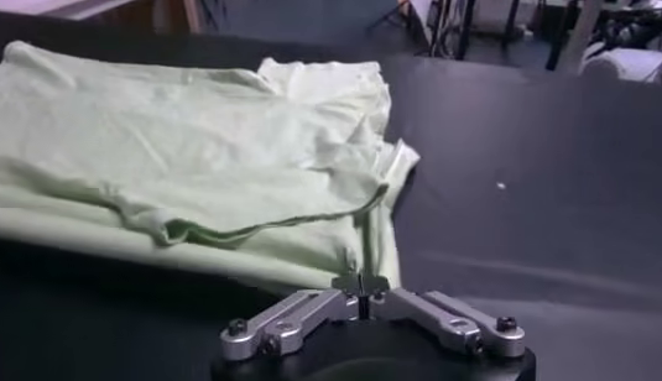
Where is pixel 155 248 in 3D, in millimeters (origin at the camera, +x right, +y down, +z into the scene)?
(-109, 36, 254)

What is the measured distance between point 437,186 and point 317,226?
0.479ft

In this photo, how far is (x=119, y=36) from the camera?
66.4 centimetres

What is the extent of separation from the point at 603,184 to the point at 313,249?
29.0cm

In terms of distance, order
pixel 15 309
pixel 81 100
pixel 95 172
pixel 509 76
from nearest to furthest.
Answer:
pixel 15 309, pixel 95 172, pixel 81 100, pixel 509 76

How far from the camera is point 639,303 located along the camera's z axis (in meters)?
0.269

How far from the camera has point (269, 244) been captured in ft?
0.851

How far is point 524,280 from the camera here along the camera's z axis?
28.4cm

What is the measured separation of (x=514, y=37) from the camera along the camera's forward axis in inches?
131.24

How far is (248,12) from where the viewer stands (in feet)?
12.344

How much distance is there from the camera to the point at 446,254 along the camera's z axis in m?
0.303

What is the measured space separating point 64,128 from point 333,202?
254 mm

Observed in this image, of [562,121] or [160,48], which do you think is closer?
[562,121]

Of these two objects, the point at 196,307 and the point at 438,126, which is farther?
the point at 438,126

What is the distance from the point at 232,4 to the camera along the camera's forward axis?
396.3 cm

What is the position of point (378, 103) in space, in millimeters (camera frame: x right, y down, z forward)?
(51, -94, 440)

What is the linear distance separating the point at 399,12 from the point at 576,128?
11.597 ft

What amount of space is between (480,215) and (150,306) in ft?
0.842

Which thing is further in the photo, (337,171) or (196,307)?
(337,171)

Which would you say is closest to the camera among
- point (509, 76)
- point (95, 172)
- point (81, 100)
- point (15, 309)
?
point (15, 309)

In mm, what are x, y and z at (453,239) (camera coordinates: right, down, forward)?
(95, 38, 315)

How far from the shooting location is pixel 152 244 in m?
0.255

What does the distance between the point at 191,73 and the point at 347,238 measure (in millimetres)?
303
